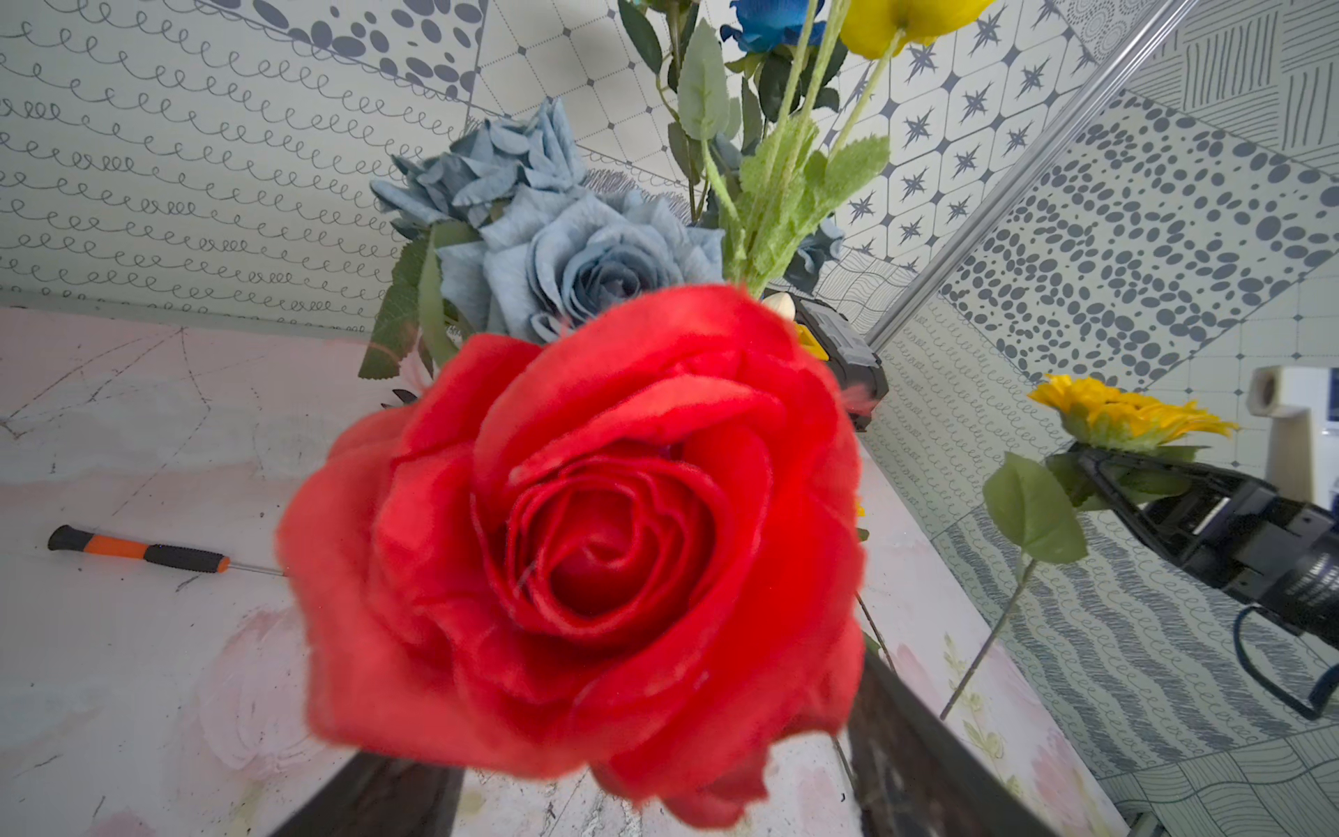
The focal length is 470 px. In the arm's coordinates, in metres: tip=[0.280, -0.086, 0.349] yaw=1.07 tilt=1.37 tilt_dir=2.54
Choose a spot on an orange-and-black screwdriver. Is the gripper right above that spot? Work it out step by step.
Orange-and-black screwdriver: pixel (138, 552)
Where the gripper would land: (660, 672)
Offset right in the picture ≈ -0.258 m
Offset up in the picture ≈ 0.151 m
Picture right, in the arm's axes = (cos(yaw), sin(yaw)) = (cos(1.07), sin(1.07)) = (0.480, 0.877)
Picture up, in the arm's axes = (-sin(yaw), cos(yaw)) = (-0.877, 0.480)
Move = offset right × picture right + offset up × picture up = -0.258 × (0.480, 0.877) + 0.151 × (-0.877, 0.480) = (-0.256, -0.154) m
Goal = tip + move = (0.280, -0.086) + (-0.256, -0.154) = (0.024, -0.240) m
Distance to move = √((-0.256)² + (-0.154)²) = 0.299 m
Lined up (within 0.02 m)? 0.299 ≥ 0.02, so no
